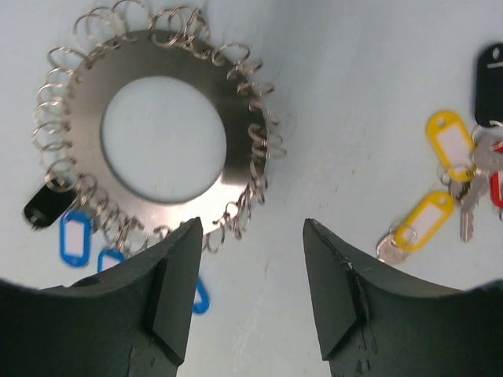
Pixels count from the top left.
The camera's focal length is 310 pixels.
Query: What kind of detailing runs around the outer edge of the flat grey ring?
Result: Curly wire loops
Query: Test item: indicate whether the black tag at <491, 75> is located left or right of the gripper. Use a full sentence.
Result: The lateral correction needed for the black tag at <491, 75> is to the right.
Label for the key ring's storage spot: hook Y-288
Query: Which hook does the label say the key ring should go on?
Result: The key ring should go on hook Y-288.
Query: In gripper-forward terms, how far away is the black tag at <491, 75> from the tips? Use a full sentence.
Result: The approach depth from the fingertips to the black tag at <491, 75> is about 3.3 inches.
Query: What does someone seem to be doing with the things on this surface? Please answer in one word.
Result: Sorting
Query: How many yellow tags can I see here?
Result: There are two yellow tags.
